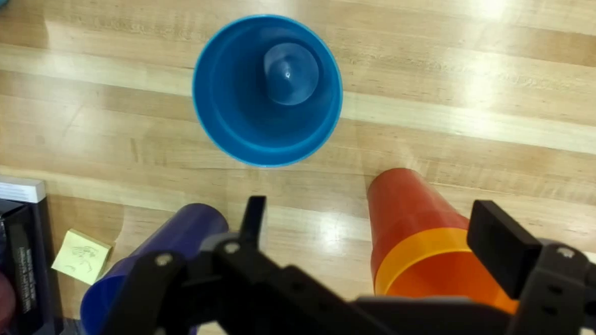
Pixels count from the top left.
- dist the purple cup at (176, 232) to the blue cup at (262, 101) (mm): 143
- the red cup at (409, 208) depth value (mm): 271
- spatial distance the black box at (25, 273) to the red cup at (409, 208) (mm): 410
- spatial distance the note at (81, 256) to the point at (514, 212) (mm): 482
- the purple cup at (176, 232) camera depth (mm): 337
